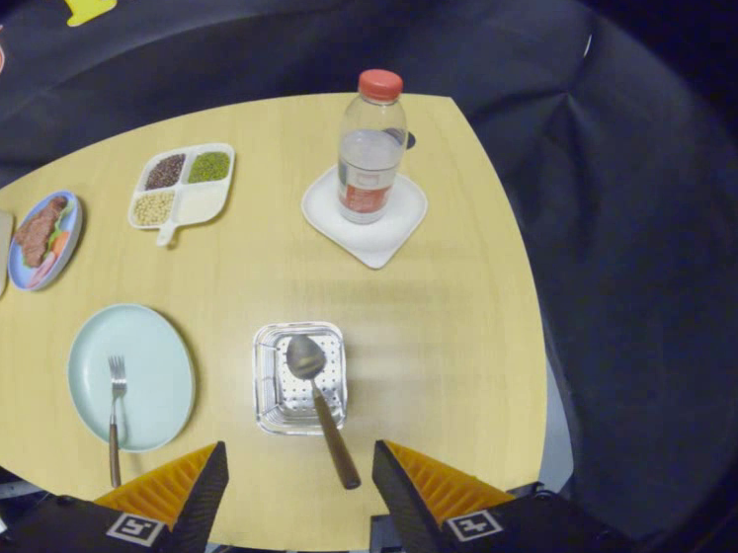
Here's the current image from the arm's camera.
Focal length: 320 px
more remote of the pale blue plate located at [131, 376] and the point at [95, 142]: point at [95, 142]
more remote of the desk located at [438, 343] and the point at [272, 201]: point at [272, 201]
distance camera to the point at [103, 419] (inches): 10
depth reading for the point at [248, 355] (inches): 13
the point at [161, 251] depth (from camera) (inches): 14
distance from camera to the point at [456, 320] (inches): 14
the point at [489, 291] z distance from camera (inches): 15
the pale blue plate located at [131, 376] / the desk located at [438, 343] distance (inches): 15
